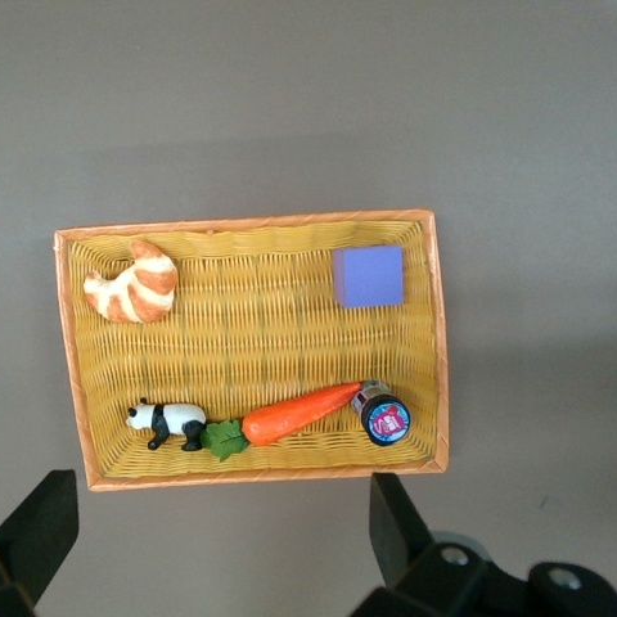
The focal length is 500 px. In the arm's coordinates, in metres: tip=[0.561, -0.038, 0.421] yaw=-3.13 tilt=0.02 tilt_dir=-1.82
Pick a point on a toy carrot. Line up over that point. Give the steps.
Toy carrot: at (295, 411)
Spot straight below the gripper: (245, 341)
Offset right in the image ≈ 0.054 m
Offset up in the image ≈ -0.079 m
Image right, in the arm's axes = (cos(yaw), sin(yaw)) = (cos(-3.13), sin(-3.13)) = (-1.000, -0.012)
Image up, in the arm's axes = (-sin(yaw), cos(yaw)) = (0.012, -1.000)
Move = offset right · image right + offset up · image up = 0.054 · (-1.000, -0.012) + (-0.079) · (0.012, -1.000) = (-0.055, 0.078) m
New position = tip + move = (0.561, -0.038) + (-0.055, 0.078) = (0.506, 0.040) m
Length of the move = √((-0.055)² + 0.078²) = 0.095 m
Already lined up (within 0.02 m)? 0.095 ≥ 0.02, so no
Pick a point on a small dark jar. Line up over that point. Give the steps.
Small dark jar: at (383, 414)
Spot straight below the gripper: (245, 341)
Offset right in the image ≈ 0.140 m
Offset up in the image ≈ -0.068 m
Image right, in the arm's axes = (cos(yaw), sin(yaw)) = (cos(-3.13), sin(-3.13)) = (-1.000, -0.012)
Image up, in the arm's axes = (-sin(yaw), cos(yaw)) = (0.012, -1.000)
Move = offset right · image right + offset up · image up = 0.140 · (-1.000, -0.012) + (-0.068) · (0.012, -1.000) = (-0.141, 0.066) m
New position = tip + move = (0.561, -0.038) + (-0.141, 0.066) = (0.420, 0.028) m
Length of the move = √((-0.141)² + 0.066²) = 0.156 m
Already lined up (within 0.02 m)? 0.156 ≥ 0.02, so no
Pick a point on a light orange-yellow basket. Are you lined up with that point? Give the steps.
Light orange-yellow basket: at (426, 232)
Spot straight below the gripper: (245, 341)
Offset right in the image ≈ 0.192 m
Offset up in the image ≈ 0.118 m
Image right, in the arm's axes = (cos(yaw), sin(yaw)) = (cos(-3.13), sin(-3.13)) = (-1.000, -0.012)
Image up, in the arm's axes = (-sin(yaw), cos(yaw)) = (0.012, -1.000)
Move = offset right · image right + offset up · image up = 0.192 · (-1.000, -0.012) + 0.118 · (0.012, -1.000) = (-0.191, -0.120) m
New position = tip + move = (0.561, -0.038) + (-0.191, -0.120) = (0.370, -0.158) m
Length of the move = √((-0.191)² + (-0.120)²) = 0.226 m
Lined up (within 0.02 m)? 0.226 ≥ 0.02, so no
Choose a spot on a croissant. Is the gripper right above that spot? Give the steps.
Croissant: at (135, 283)
Spot straight below the gripper: (245, 341)
Offset right in the image ≈ -0.114 m
Offset up in the image ≈ 0.071 m
Image right, in the arm's axes = (cos(yaw), sin(yaw)) = (cos(-3.13), sin(-3.13)) = (-1.000, -0.012)
Image up, in the arm's axes = (-sin(yaw), cos(yaw)) = (0.012, -1.000)
Move = offset right · image right + offset up · image up = -0.114 · (-1.000, -0.012) + 0.071 · (0.012, -1.000) = (0.115, -0.070) m
New position = tip + move = (0.561, -0.038) + (0.115, -0.070) = (0.676, -0.108) m
Length of the move = √(0.115² + (-0.070)²) = 0.135 m
Lined up (within 0.02 m)? 0.135 ≥ 0.02, so no
